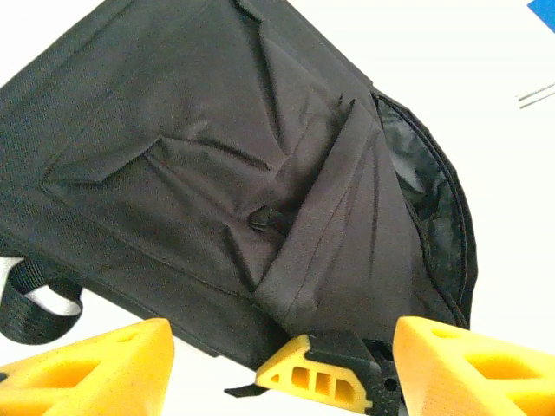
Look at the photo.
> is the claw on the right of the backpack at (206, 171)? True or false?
true
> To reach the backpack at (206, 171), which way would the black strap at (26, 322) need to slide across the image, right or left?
right
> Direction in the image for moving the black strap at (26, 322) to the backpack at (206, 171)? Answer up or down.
up
